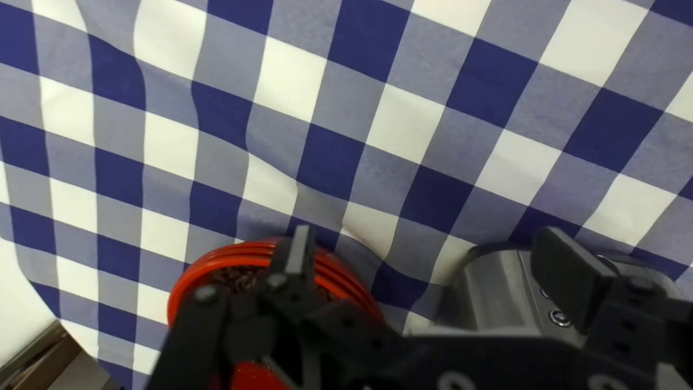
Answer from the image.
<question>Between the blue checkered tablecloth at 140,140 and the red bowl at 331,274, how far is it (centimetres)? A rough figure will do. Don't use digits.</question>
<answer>Eighteen centimetres.</answer>
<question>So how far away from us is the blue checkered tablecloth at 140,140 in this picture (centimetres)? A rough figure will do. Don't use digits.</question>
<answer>Thirty centimetres.</answer>
